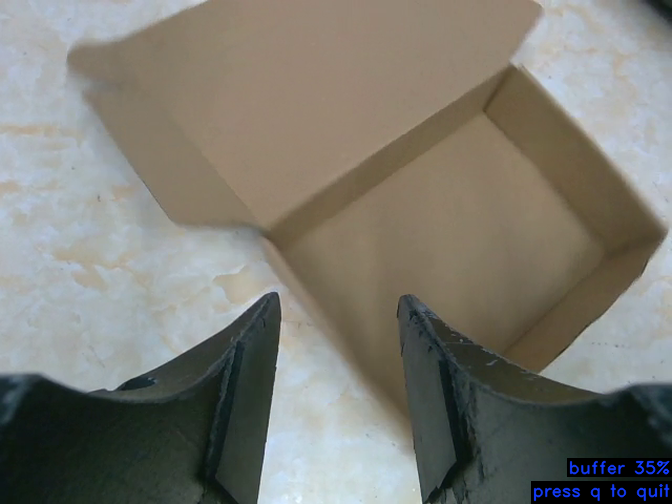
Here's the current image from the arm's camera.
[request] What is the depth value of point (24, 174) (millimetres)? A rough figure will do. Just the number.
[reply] 324
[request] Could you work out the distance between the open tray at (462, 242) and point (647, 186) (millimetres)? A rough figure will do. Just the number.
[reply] 209
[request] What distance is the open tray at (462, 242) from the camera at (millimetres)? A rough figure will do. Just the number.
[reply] 357
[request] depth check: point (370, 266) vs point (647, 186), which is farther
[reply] point (647, 186)
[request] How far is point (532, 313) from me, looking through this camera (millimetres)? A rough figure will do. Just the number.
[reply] 349
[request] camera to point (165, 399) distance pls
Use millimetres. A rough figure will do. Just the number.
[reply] 57
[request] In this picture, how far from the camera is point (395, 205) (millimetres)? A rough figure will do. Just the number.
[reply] 357
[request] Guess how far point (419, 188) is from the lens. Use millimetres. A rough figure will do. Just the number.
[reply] 365
